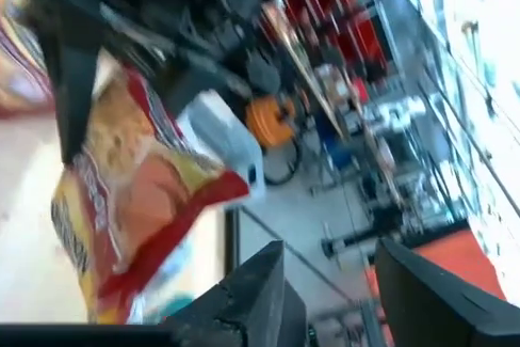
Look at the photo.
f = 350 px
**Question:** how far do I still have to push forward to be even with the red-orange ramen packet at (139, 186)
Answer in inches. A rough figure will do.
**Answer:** Approximately 1 inch

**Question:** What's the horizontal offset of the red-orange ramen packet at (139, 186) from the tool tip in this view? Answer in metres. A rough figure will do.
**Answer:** 0.07 metres to the left

